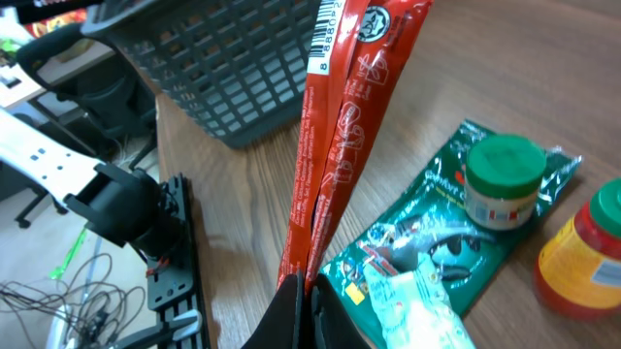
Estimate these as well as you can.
(1) How is the packet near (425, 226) positioned relative to the camera? Give its x, y, z in centimeters, where the axes are x right, y down, z forward.
Solution: (13.6, 6.1, 36.2)
(2) Identify the jar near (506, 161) and give its position relative to the camera as x, y, z in centimeters, using the axes x right, y down, z forward.
Solution: (18.8, -1.2, 29.6)
